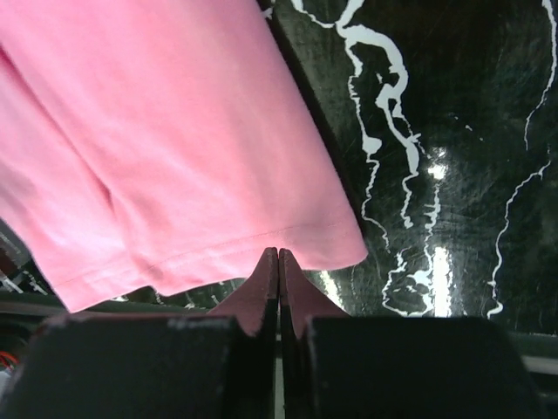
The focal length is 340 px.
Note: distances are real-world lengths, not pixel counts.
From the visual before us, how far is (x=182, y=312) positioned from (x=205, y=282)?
0.06m

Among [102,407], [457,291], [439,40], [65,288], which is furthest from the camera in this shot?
[65,288]

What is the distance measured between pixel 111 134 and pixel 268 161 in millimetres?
76

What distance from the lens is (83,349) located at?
3.2 centimetres

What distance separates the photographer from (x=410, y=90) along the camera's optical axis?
0.12m

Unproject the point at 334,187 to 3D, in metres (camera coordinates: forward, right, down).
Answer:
(0.139, 0.021, -0.011)

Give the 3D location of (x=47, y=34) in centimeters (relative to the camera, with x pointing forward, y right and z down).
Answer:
(13.6, -9.5, -7.2)

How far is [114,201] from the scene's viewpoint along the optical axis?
7.00 inches

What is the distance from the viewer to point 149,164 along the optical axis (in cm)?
16.0

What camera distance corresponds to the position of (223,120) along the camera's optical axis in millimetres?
136

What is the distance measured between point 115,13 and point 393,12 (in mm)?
98

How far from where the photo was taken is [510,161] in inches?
4.61

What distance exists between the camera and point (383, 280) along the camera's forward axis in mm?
166

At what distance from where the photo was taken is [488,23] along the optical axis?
98 mm

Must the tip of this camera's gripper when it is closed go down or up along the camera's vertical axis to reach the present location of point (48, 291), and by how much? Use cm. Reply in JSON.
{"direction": "down", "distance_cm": 4.7}

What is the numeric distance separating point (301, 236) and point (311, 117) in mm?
54

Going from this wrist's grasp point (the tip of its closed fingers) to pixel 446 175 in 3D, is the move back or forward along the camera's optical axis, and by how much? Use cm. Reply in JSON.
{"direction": "back", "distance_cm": 2.2}

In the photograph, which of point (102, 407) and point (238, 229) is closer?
point (102, 407)

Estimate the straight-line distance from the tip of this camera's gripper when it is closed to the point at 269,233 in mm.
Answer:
15

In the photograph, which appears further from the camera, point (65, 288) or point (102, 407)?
point (65, 288)

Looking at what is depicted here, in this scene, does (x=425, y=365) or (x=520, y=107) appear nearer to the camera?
(x=425, y=365)

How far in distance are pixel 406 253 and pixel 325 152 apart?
6.0cm

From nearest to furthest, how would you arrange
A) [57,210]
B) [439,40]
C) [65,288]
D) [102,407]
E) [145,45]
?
[102,407]
[439,40]
[145,45]
[57,210]
[65,288]

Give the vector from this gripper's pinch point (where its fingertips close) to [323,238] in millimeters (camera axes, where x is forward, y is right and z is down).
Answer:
(4, 20, -8)

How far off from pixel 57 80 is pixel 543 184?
197 mm

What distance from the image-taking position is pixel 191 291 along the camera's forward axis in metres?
0.22

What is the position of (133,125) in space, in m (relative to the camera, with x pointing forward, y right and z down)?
(0.150, -0.066, -0.039)
